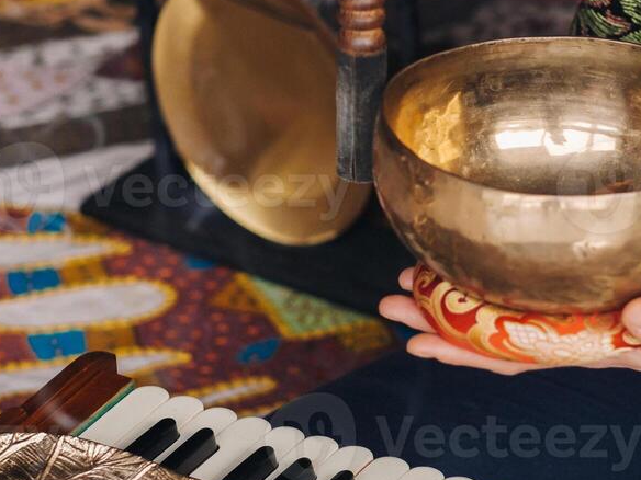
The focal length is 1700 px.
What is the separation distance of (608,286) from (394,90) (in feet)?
0.70

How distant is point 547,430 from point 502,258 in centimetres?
48

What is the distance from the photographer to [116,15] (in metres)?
3.13

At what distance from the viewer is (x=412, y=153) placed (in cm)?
105

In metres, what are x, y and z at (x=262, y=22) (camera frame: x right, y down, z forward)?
(-0.08, -0.31, 2.44)

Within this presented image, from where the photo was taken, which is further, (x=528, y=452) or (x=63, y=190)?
(x=63, y=190)

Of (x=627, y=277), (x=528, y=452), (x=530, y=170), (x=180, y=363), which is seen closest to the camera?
(x=627, y=277)

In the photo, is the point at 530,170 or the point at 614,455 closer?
the point at 530,170

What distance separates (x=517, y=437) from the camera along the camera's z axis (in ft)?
4.79

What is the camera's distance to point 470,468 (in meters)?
1.40

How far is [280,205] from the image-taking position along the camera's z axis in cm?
247

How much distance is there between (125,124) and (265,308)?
56cm

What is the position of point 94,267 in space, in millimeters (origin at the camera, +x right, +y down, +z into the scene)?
(-330, 41, 2498)

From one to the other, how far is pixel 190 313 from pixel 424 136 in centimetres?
126

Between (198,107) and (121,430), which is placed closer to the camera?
(121,430)

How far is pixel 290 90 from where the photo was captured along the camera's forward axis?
2457mm

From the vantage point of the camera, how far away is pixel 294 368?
230cm

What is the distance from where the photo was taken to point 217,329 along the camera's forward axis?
7.78ft

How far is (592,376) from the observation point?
1.51 m

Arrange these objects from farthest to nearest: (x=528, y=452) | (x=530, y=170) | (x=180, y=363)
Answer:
1. (x=180, y=363)
2. (x=528, y=452)
3. (x=530, y=170)

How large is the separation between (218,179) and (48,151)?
1.27ft

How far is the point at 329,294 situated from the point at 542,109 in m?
1.22

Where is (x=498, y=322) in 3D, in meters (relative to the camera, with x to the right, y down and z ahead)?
(0.11, 0.05, 1.06)
